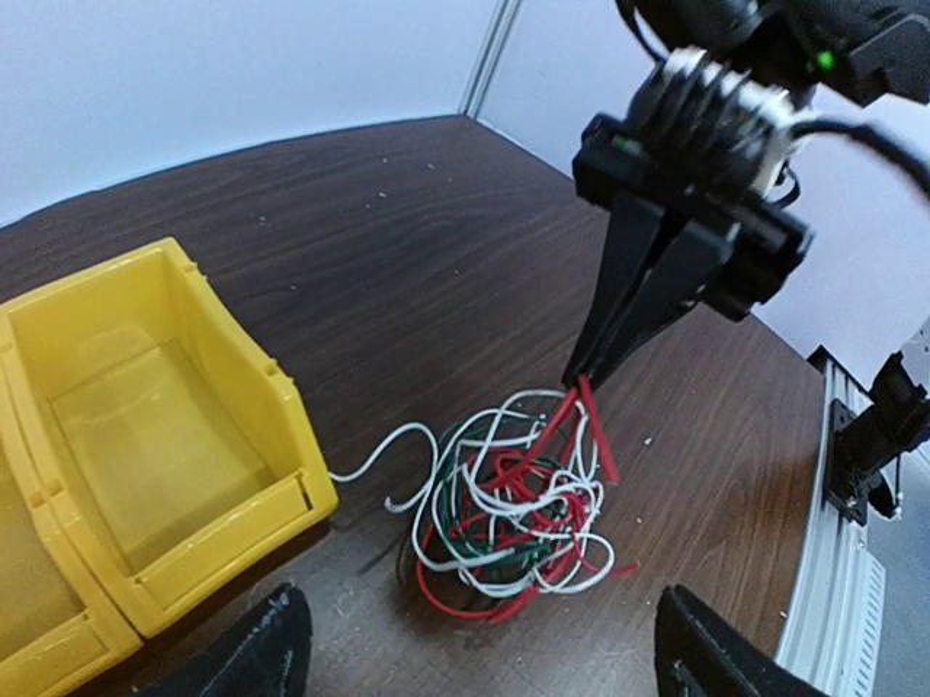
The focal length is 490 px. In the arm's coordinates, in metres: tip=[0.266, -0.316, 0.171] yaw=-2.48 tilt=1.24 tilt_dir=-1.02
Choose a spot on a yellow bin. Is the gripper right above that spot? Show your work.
Yellow bin: pixel (169, 436)
Spot straight below the gripper: (383, 691)
Offset right in the image ≈ -0.145 m
Offset up in the image ≈ 0.114 m
Image right, in the arm's axes = (cos(yaw), sin(yaw)) = (cos(-2.48), sin(-2.48)) = (-0.789, -0.614)
Image up, in the arm's axes = (-sin(yaw), cos(yaw)) = (0.614, -0.789)
Move = offset right × image right + offset up × image up = -0.145 × (-0.789, -0.614) + 0.114 × (0.614, -0.789) = (0.184, -0.001) m
Target = tip + move = (0.266, -0.316) + (0.184, -0.001) = (0.450, -0.317) m
Distance to move = √(0.184² + (-0.001)²) = 0.184 m
Lined up (within 0.02 m)? 0.184 ≥ 0.02, so no
